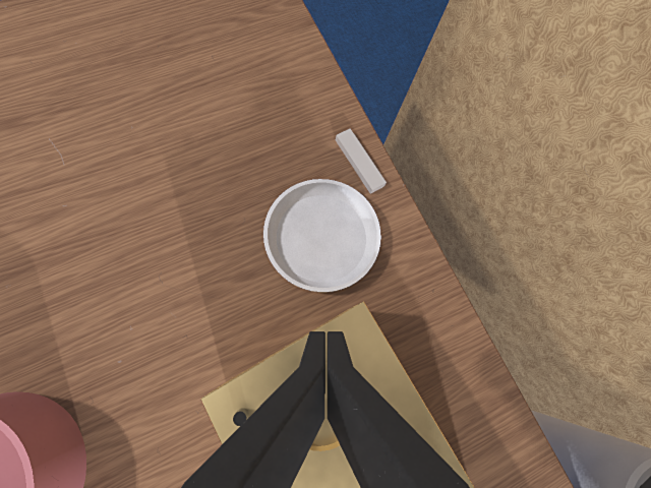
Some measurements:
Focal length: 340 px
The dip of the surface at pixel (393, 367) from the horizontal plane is 0°.
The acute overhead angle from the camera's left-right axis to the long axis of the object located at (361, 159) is 59°.
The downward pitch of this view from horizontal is 74°.
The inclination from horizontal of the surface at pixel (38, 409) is 90°.
